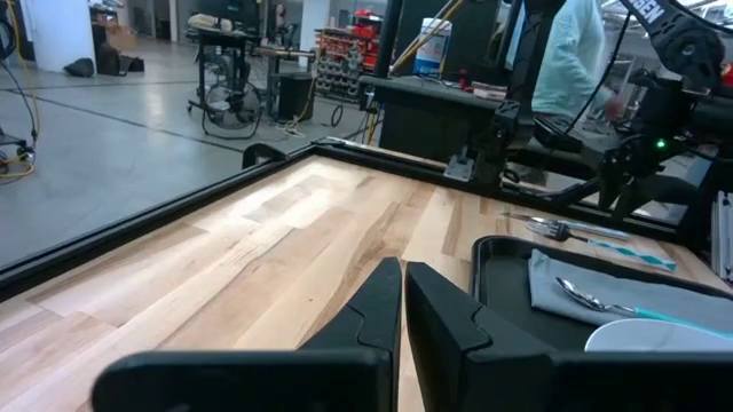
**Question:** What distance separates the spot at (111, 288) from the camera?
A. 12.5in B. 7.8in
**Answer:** A

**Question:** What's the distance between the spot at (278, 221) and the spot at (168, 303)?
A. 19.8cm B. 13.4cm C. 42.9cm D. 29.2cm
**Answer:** A

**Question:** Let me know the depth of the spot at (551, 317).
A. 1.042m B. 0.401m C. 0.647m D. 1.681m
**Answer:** B

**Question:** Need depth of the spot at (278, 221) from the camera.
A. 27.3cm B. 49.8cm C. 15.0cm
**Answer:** B

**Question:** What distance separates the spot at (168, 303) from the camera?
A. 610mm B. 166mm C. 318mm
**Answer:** C

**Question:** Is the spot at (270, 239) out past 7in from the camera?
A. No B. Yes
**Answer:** B

